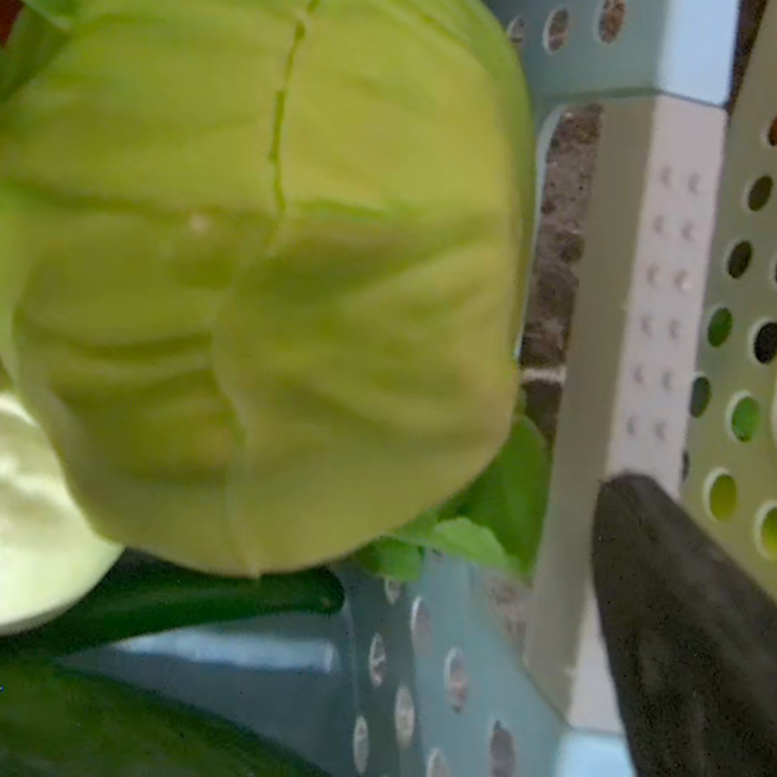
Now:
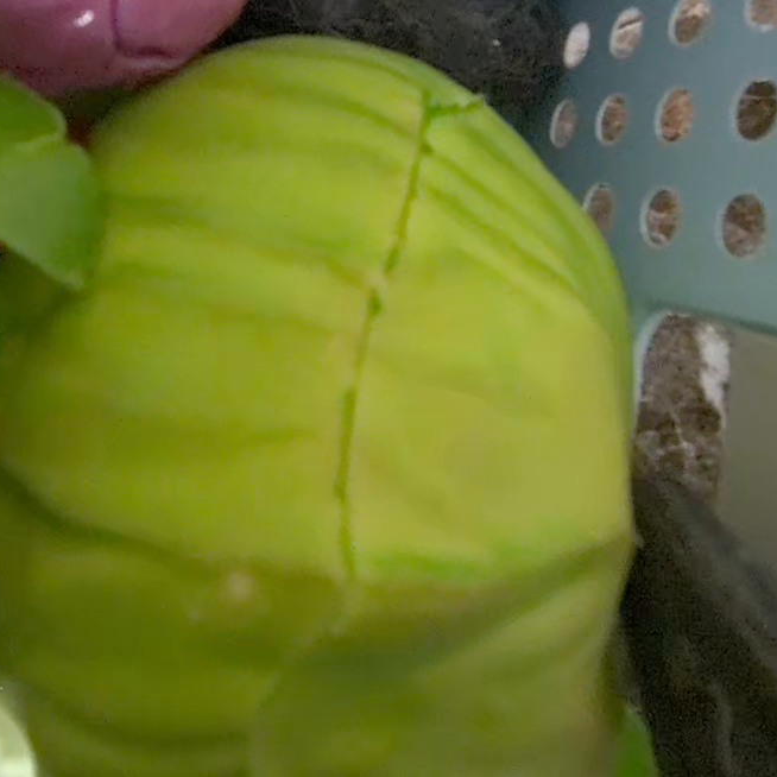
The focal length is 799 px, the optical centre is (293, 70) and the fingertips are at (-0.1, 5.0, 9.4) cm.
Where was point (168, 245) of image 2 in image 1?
out of view
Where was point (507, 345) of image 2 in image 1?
[407, 69]
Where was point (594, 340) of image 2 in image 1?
[482, 81]
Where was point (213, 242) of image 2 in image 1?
out of view
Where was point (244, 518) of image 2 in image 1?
[201, 179]
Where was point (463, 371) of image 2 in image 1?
[370, 80]
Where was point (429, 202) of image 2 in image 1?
out of view
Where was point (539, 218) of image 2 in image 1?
out of view
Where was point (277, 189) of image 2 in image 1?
out of view
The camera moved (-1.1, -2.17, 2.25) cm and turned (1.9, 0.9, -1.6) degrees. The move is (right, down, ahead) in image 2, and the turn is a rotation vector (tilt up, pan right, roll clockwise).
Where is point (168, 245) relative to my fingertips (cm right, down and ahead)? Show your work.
Same point in image 1: out of view, so can't triangulate
Depth ≈ 7.7 cm
Right of the camera = (x - centre x) × depth / focal length = (168 - 293) × 7.7 / 799 = -1.2 cm
Down from the camera = (y - centre y) × depth / focal length = (245 - 70) × 7.7 / 799 = 1.7 cm
Offset = (right, down, depth) - fingertips = (-1.2, 1.7, 7.7) - (-0.1, 5.0, 9.4) = (-1.1, -3.3, -1.7) cm
Is that point where the fingertips would close? no
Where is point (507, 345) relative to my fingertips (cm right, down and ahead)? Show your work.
Same point in image 1: (407, 69)
Lens distortion: small
Corrected for the turn = (407, 69) rotated by (-1.9, -0.9, 1.6) degrees = (394, 98)
Disparity in y = 98 - 345 = -247 px
Pixels from centre = 98 - 70 = 28 px
Depth = (focal length × move down - pixels from centre × move ahead) / disparity = (799 × (-2.17) - 28 × 2.25) / (-247) = (-1733.83 - 63) / (-247) = -1796.83 / (-247) = 7.3 cm
Right of the camera ≈ 1.9 cm
Down from the camera ≈ 2.3 cm
Offset = (right, down, depth) - fingertips = (1.9, 2.3, 7.3) - (-0.1, 5.0, 9.4) = (2.0, -2.7, -2.1) cm
Is that point where the fingertips would close? no
